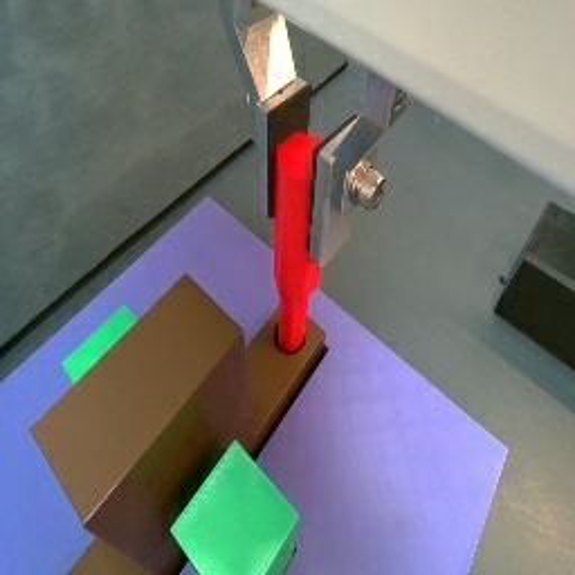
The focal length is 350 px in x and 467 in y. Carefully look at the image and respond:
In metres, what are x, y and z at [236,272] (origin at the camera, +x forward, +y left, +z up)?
(0.235, 0.029, 0.009)

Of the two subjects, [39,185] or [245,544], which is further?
[39,185]

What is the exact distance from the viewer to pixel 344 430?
184 mm

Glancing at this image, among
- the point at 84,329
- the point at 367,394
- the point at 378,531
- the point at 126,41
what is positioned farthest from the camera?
the point at 126,41

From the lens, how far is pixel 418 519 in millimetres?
163

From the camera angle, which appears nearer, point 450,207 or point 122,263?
point 122,263

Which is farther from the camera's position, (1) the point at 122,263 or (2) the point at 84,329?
(1) the point at 122,263

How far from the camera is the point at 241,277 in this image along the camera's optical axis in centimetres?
23.3

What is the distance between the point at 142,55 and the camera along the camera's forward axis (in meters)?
0.326

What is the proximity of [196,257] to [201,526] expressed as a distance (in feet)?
0.503

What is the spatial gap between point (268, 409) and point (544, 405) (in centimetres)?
20.7

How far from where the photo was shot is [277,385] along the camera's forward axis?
7.31 inches

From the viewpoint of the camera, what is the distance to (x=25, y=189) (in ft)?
0.901

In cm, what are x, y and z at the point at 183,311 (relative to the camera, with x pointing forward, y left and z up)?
(12.1, 3.4, -0.5)

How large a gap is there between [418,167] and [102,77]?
31.8 cm

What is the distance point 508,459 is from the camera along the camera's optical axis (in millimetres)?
229

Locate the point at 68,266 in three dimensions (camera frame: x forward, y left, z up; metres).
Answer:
(0.291, 0.177, 0.015)

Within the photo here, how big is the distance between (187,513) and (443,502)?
123mm

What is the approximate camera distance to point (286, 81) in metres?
0.130

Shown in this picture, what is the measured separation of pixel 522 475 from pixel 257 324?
186 millimetres

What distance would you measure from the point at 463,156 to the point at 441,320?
0.605ft

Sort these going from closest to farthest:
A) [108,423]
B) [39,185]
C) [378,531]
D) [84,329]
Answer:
1. [108,423]
2. [378,531]
3. [84,329]
4. [39,185]

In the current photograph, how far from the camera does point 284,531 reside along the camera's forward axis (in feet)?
0.365
